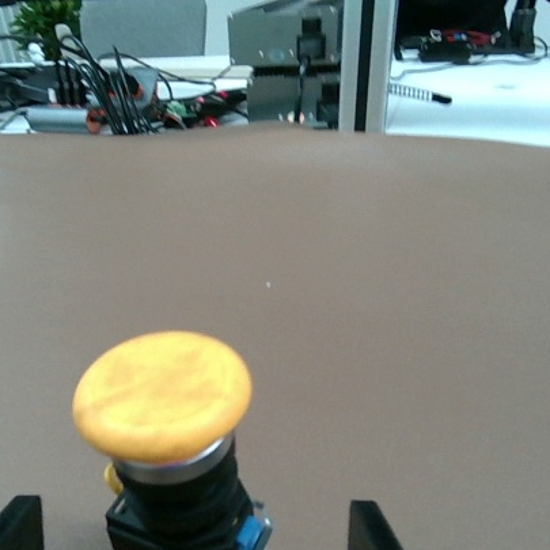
Edge to edge, how wide is the button in cm?
Answer: 3.6cm
